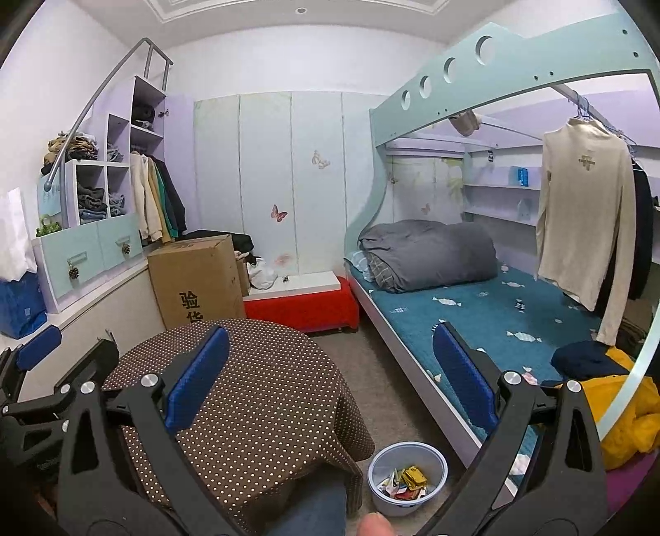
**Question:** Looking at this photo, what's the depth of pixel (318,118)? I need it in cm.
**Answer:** 175 centimetres

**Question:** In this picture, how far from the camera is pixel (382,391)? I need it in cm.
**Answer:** 122 centimetres

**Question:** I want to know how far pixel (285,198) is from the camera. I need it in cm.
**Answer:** 186 centimetres

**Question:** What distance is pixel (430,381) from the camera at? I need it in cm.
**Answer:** 76 centimetres

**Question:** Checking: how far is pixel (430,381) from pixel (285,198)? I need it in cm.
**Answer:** 156 centimetres

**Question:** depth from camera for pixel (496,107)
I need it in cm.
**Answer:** 144 centimetres

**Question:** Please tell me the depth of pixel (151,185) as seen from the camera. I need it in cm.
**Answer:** 122 centimetres

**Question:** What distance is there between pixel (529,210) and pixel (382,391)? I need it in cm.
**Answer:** 152 centimetres

